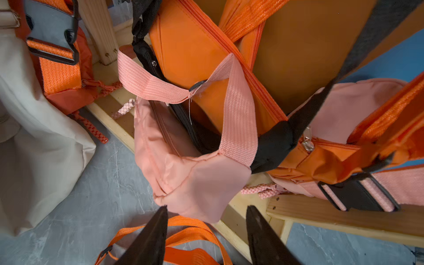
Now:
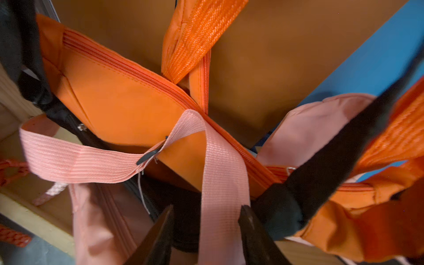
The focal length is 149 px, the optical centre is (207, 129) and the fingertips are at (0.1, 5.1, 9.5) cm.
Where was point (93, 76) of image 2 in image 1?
[177, 20]
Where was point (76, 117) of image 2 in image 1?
[153, 54]
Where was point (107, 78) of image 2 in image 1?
[185, 24]
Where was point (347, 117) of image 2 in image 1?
[375, 100]
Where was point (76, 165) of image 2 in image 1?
[147, 87]
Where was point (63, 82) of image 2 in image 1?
[156, 21]
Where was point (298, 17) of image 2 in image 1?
out of view
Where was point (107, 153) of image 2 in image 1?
[168, 84]
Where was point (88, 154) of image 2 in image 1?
[156, 82]
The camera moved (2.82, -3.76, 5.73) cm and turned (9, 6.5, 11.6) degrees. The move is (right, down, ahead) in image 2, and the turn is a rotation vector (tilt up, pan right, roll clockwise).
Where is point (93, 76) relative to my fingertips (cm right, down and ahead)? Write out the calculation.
Same point in image 1: (177, 20)
Lens distortion: small
With the camera's turn undone = (177, 20) rotated by (-9, -6.5, -11.6) degrees = (145, 58)
Shift in x = 145 − 93 = 52 px
Pixels from centre = 145 − 207 = -62 px
Depth = (focal length × move right − pixels from centre × move ahead) / shift = (149 × 2.82 − (-62) × 5.73) / 52 = (420.18 − (-355.26)) / 52 = 775.44 / 52 = 14.9 cm
Right of the camera ≈ -11.4 cm
Down from the camera ≈ -4.9 cm
Offset = (right, down, depth) − fingertips = (-11.4, -4.9, 14.9) − (0.1, 5.1, 9.5) = (-11.5, -10.0, 5.4) cm
Between the fingers? no
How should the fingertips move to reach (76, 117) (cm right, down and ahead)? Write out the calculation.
Same point in image 1: (153, 54)
Lens distortion: small
With the camera's turn undone = (153, 54) rotated by (-9, -6.5, -11.6) degrees = (125, 92)
Shift in x = 125 − 76 = 49 px
Pixels from centre = 125 − 207 = -82 px
Depth = (focal length × move right − pixels from centre × move ahead) / shift = (149 × 2.82 − (-82) × 5.73) / 49 = (420.18 − (-469.86)) / 49 = 890.04 / 49 = 18.2 cm
Right of the camera = (x − centre x) × depth / focal length = (76 − 207) × 18.2 / 149 = -16.0 cm
Down from the camera = (y − centre y) × depth / focal length = (117 − 129) × 18.2 / 149 = -1.5 cm
Offset = (right, down, depth) − fingertips = (-16.0, -1.5, 18.2) − (0.1, 5.1, 9.5) = (-16.1, -6.6, 8.7) cm
Between the fingers? no
